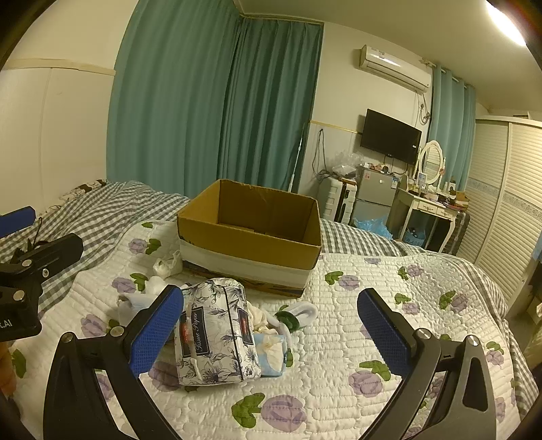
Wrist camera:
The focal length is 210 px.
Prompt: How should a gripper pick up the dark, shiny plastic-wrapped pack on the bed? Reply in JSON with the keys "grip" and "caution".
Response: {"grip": "close the jaws gently on opposite sides of the pack", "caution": "avoid squeezing hard, as the wrapping could tear or slip"}

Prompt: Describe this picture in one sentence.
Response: Black gripper jaws with blue pads reach over a bed with a floral sheet, where an open brown box and several packs and small items lie, in a room with green curtains, a TV and a dressing table.

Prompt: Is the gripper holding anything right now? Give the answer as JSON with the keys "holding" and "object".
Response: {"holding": false, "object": null}

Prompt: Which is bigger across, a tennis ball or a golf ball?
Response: A tennis ball

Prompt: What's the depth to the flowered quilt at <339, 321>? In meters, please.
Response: 0.30 m.

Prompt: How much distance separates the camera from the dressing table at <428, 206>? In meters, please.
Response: 1.71 m.

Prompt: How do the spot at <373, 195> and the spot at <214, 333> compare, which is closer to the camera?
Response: The spot at <214, 333>.

